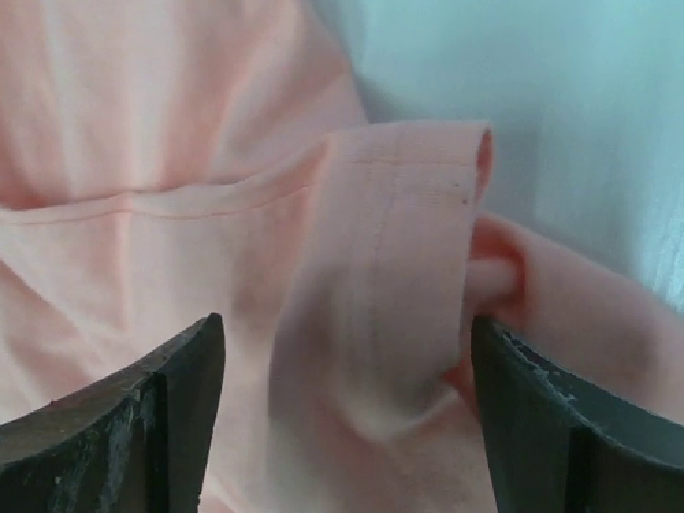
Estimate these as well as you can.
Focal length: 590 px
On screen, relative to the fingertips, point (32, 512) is lower.
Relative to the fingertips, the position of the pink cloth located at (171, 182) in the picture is higher.
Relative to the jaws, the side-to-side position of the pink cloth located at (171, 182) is 5 cm left.
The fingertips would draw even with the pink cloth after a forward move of 4 cm.
